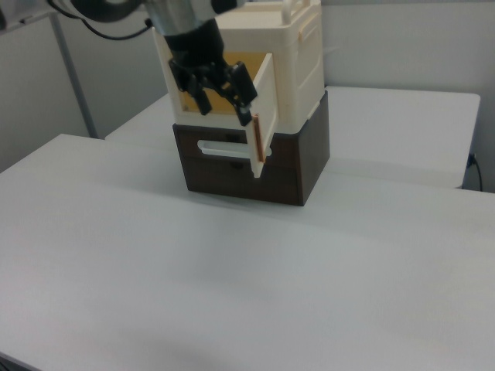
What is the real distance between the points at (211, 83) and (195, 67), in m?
0.038
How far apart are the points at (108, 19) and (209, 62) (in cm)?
15.5
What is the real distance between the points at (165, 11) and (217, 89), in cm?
13.5
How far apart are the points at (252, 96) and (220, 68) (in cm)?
6.0
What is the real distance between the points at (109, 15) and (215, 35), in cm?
15.8
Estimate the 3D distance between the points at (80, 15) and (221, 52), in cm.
19.8
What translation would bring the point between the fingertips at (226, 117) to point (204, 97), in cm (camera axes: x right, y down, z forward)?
-3.6, -3.4, 1.1
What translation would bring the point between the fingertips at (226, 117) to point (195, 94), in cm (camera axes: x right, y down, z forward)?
-4.9, -3.5, -0.5
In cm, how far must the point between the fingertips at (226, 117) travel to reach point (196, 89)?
6.5
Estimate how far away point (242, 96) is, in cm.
66.1
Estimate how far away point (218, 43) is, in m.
0.648
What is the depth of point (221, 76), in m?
0.664
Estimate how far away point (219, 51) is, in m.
0.652
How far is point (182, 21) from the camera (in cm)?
59.7
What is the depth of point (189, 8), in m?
0.590
